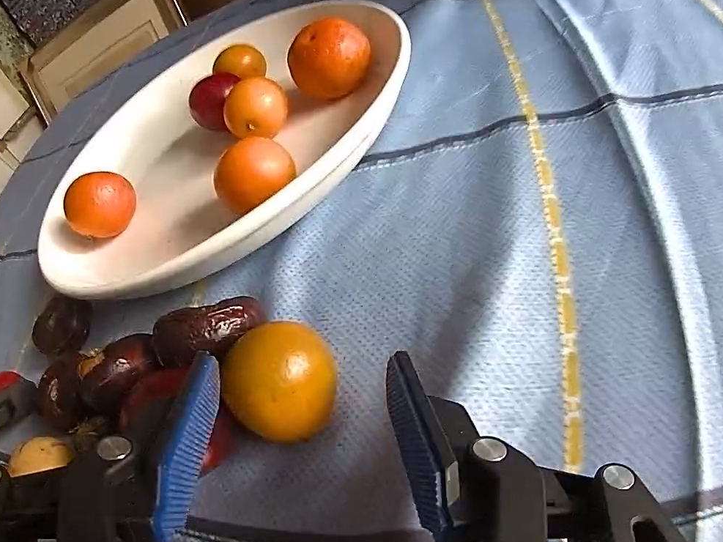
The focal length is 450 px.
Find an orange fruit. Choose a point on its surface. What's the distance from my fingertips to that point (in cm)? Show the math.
Where the fingertips would meet: at (308, 373), depth ≈ 12.9 cm
Orange fruit: at (280, 382), depth ≈ 12.5 cm
Ahead = object depth - fingertip depth = 12.5 - 12.9 = -0.4 cm
Right of the fingertips ≈ -0.8 cm
Down from the fingertips ≈ 0.2 cm
Distance = sqrt(ahead^2 + right^2 + down^2) = sqrt((-0.4)^2 + (-0.8)^2 + 0.2^2) = 0.9 cm
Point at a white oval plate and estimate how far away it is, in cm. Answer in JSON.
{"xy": [155, 161], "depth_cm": 31.3}
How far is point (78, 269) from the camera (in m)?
0.233
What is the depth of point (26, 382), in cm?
20.4
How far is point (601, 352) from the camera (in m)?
0.112
